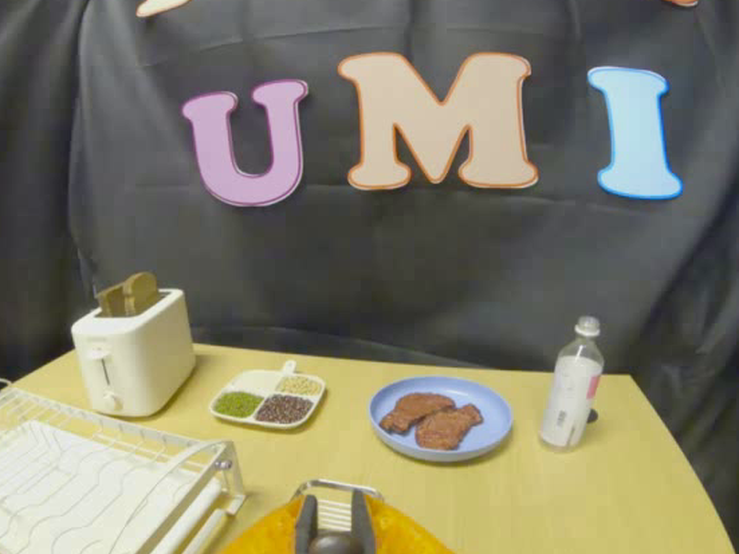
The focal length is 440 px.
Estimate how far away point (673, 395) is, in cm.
71.6
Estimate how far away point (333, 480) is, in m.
0.490
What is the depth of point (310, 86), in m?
0.739
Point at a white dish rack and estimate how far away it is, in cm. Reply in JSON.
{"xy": [93, 495], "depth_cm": 42.7}
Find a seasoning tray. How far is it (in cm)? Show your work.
Position in the image: (266, 384)
Endpoints: (216, 394), (325, 394)
Size in pixels = 325 - 216 = 109 px
Real size ~ 17.6 cm
Depth = focal length * real size / size in pixels = 440 * 17.6 / 109 = 71.0 cm
